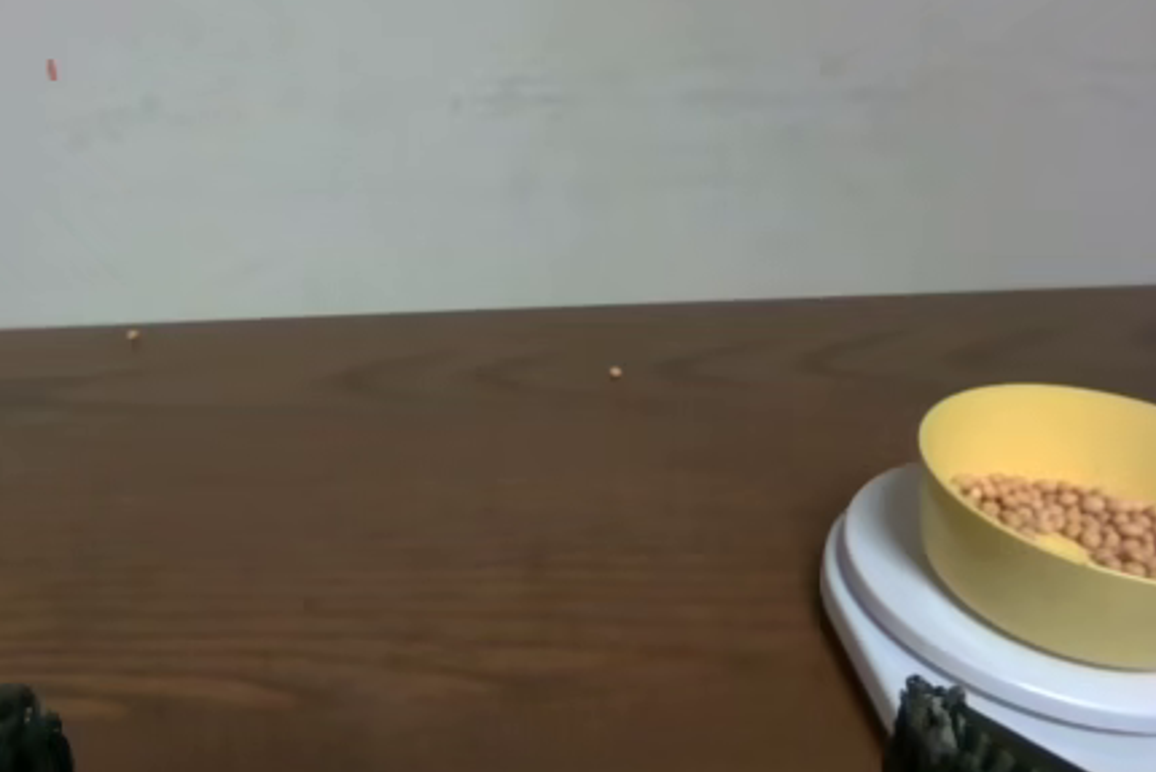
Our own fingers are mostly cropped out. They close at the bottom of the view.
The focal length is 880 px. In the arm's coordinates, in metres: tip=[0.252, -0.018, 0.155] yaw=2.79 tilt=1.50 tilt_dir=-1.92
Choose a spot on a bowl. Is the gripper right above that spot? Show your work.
Bowl: pixel (1111, 620)
Where the gripper would land: below the image
Error right in the image ≈ 0.187 m
Error up in the image ≈ 0.130 m
Image right, in the arm's axes = (cos(yaw), sin(yaw)) = (cos(2.79), sin(2.79)) = (-0.939, 0.344)
Image up, in the arm's axes = (-sin(yaw), cos(yaw)) = (-0.344, -0.939)
Move = error right × image right + error up × image up = 0.187 × (-0.939, 0.344) + 0.130 × (-0.344, -0.939) = (-0.220, -0.058) m
Target = tip + move = (0.252, -0.018) + (-0.220, -0.058) = (0.032, -0.076) m
Distance to move = √((-0.220)² + (-0.058)²) = 0.228 m
Lined up (within 0.02 m)? 0.228 ≥ 0.02, so no
